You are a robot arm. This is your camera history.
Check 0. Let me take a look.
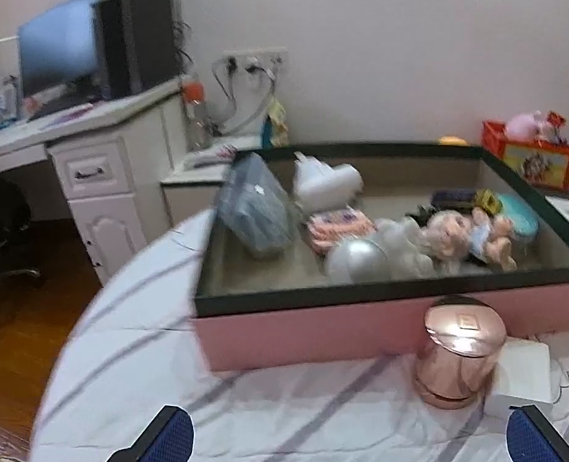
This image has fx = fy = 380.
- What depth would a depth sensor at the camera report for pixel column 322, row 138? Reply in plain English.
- Somewhere near 1.46 m.
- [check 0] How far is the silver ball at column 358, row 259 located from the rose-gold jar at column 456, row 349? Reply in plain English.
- About 0.09 m, straight-line.
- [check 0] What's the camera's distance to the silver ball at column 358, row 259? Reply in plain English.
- I'd say 0.24 m.
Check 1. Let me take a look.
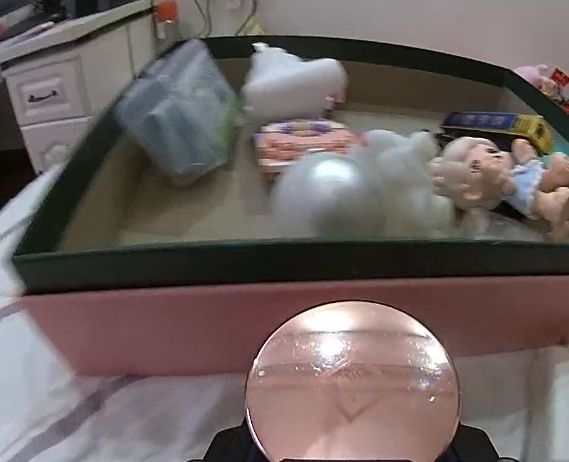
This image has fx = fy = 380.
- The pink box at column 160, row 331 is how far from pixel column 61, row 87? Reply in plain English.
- They're about 1.04 m apart.
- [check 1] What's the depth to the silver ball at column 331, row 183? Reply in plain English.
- Approximately 0.13 m.
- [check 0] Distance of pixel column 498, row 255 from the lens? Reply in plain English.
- Looks like 0.24 m.
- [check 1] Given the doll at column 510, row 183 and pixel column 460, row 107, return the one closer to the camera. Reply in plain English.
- The doll at column 510, row 183, I think.
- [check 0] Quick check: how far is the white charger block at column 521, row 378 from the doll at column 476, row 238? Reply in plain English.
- Roughly 0.11 m in a straight line.
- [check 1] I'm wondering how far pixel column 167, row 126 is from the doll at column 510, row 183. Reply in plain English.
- I get 0.17 m.
